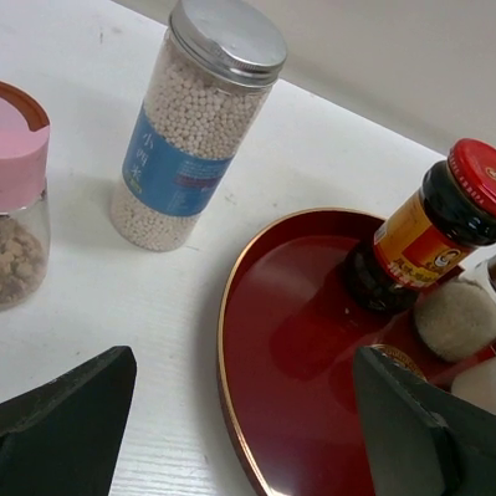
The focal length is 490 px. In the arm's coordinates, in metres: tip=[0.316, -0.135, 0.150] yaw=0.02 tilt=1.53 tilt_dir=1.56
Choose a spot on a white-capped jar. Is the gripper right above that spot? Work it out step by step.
White-capped jar: pixel (223, 54)
Where the gripper would land: (126, 478)
Error right in the image ≈ -0.019 m, ignoring height (the point only appears right of the landing spot because of the viewpoint)
Error up in the image ≈ 0.144 m
Image right, in the arm's axes = (cos(yaw), sin(yaw)) = (cos(0.02), sin(0.02)) = (1.000, 0.020)
Image up, in the arm's axes = (-sin(yaw), cos(yaw)) = (-0.020, 1.000)
Move = error right * image right + error up * image up = -0.019 * (1.000, 0.020) + 0.144 * (-0.020, 1.000) = (-0.022, 0.144) m
Goal = tip + move = (0.316, -0.135) + (-0.022, 0.144) = (0.294, 0.009) m
Length of the move = sqrt((-0.022)^2 + 0.144^2) = 0.146 m
Lined up (within 0.02 m)? 0.146 >= 0.02, so no
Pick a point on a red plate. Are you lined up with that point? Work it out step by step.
Red plate: pixel (292, 328)
Where the gripper would land: (126, 478)
Error right in the image ≈ 0.099 m
Error up in the image ≈ 0.116 m
Image right, in the arm's axes = (cos(yaw), sin(yaw)) = (cos(0.02), sin(0.02)) = (1.000, 0.020)
Image up, in the arm's axes = (-sin(yaw), cos(yaw)) = (-0.020, 1.000)
Move = error right * image right + error up * image up = 0.099 * (1.000, 0.020) + 0.116 * (-0.020, 1.000) = (0.097, 0.118) m
Goal = tip + move = (0.316, -0.135) + (0.097, 0.118) = (0.413, -0.017) m
Length of the move = sqrt(0.097^2 + 0.118^2) = 0.153 m
Lined up (within 0.02 m)? 0.153 >= 0.02, so no
